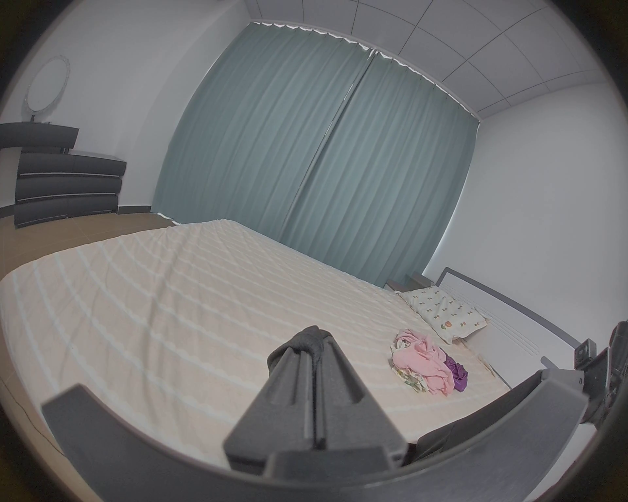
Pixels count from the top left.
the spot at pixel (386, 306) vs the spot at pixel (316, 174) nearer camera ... the spot at pixel (386, 306)
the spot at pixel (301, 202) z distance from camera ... 1.6 m
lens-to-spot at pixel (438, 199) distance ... 1.6 m
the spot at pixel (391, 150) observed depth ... 1.5 m
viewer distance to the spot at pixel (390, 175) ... 1.5 m
